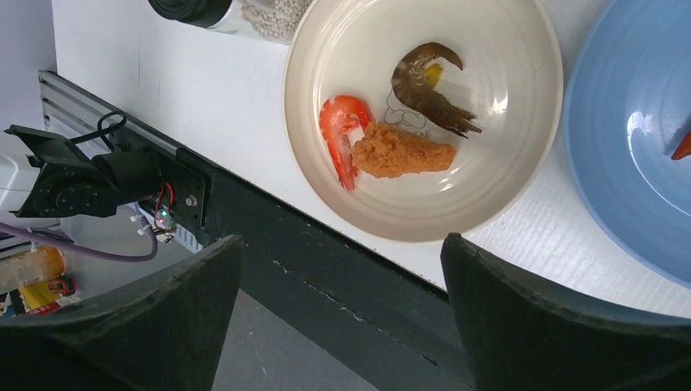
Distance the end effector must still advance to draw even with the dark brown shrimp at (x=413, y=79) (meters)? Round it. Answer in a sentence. The approach-axis offset between the TCP and the dark brown shrimp at (x=413, y=79) is 0.14 meters.
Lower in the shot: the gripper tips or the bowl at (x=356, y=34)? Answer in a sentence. In the shot, the gripper tips appear lower than the bowl at (x=356, y=34).
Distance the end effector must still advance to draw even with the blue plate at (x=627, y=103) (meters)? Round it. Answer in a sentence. The approach-axis offset between the TCP and the blue plate at (x=627, y=103) is 0.08 meters.
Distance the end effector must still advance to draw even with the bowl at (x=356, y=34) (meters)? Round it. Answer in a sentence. The approach-axis offset between the TCP and the bowl at (x=356, y=34) is 0.18 meters.
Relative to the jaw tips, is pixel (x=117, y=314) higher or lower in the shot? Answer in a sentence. In the shot, pixel (x=117, y=314) appears lower than the jaw tips.
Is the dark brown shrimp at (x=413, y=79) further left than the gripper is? nope
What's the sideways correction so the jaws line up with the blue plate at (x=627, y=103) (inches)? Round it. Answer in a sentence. In the left-right direction, the blue plate at (x=627, y=103) is displaced from the claw by 6 inches right.
